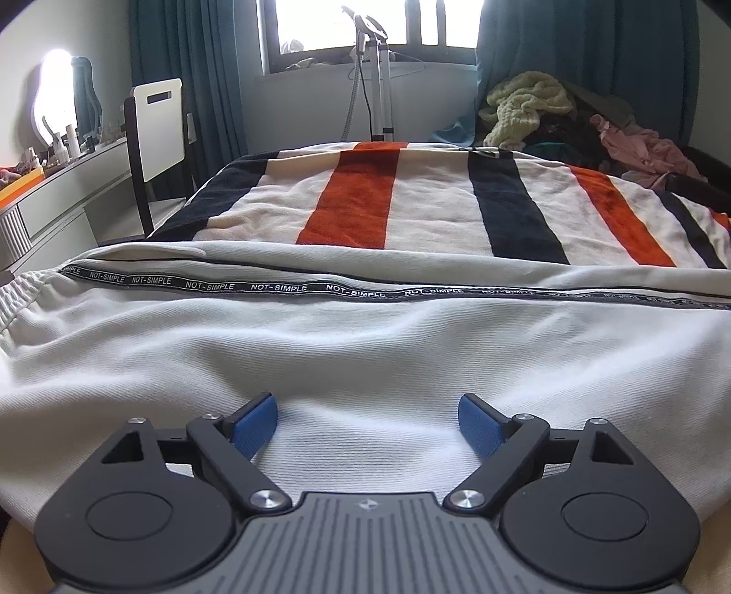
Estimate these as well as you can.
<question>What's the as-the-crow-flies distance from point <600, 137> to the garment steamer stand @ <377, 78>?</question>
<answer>97.7 cm.</answer>
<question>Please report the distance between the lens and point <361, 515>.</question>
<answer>5.7 cm.</answer>
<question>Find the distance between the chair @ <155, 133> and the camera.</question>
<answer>89.7 cm.</answer>
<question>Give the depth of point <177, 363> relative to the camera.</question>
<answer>16.2 cm.</answer>
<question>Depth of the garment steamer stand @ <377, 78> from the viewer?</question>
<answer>125.1 cm.</answer>
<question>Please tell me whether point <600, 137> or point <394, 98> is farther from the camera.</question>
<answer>Point <394, 98>.</answer>
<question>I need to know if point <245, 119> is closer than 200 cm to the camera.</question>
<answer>Yes.</answer>
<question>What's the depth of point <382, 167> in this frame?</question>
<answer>50.0 cm.</answer>
